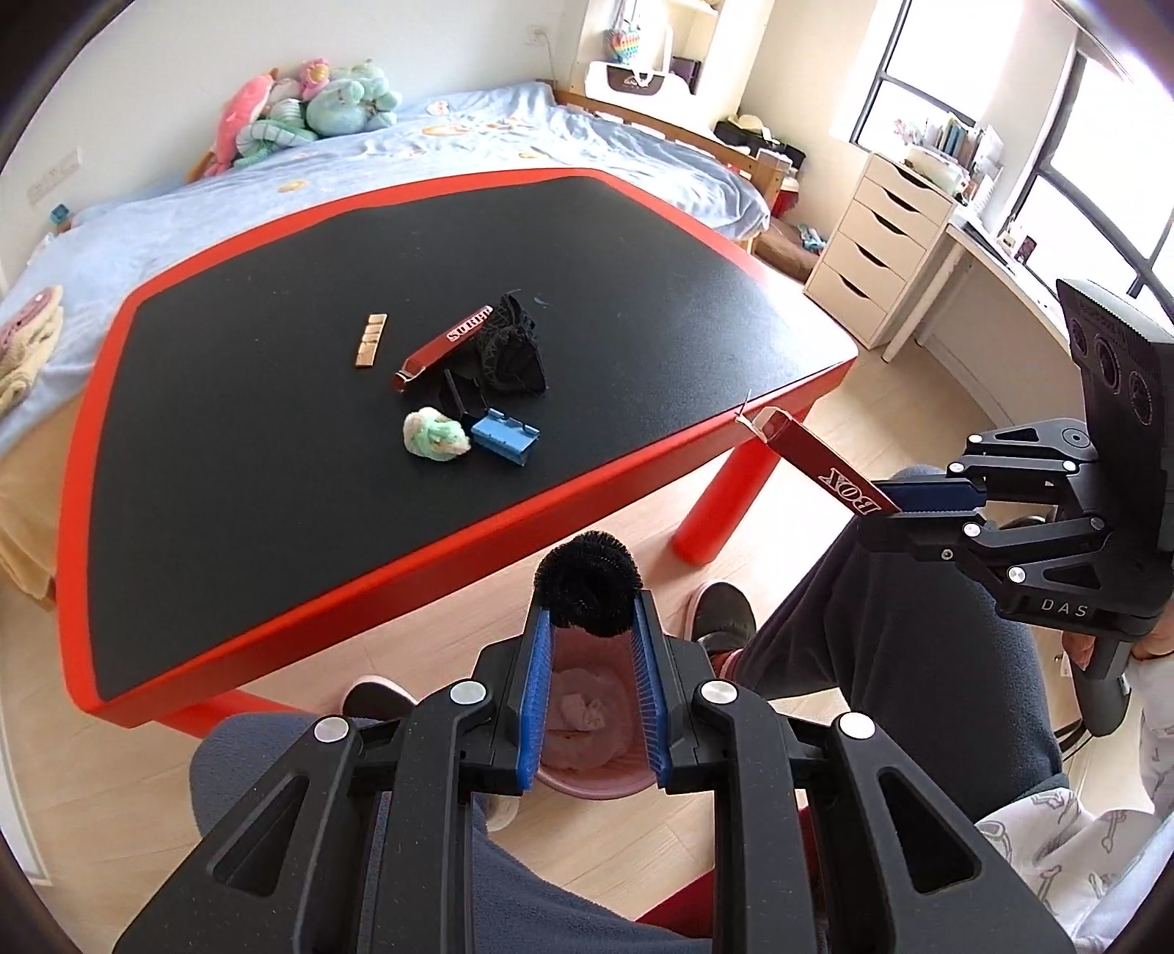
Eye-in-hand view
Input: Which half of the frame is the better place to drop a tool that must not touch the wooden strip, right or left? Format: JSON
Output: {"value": "right"}
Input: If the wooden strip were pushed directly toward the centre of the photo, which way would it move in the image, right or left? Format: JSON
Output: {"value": "right"}
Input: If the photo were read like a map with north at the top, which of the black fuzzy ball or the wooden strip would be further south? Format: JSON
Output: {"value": "the black fuzzy ball"}
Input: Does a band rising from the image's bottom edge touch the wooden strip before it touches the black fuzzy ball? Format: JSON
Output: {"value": "no"}
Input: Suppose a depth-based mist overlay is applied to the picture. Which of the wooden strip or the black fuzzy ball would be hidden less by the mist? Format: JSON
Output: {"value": "the black fuzzy ball"}
